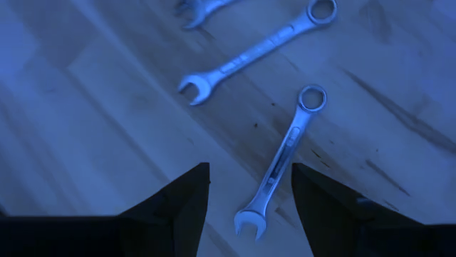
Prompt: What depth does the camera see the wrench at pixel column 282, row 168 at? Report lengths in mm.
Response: ~166 millimetres.

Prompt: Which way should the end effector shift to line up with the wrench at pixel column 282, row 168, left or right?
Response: Right.

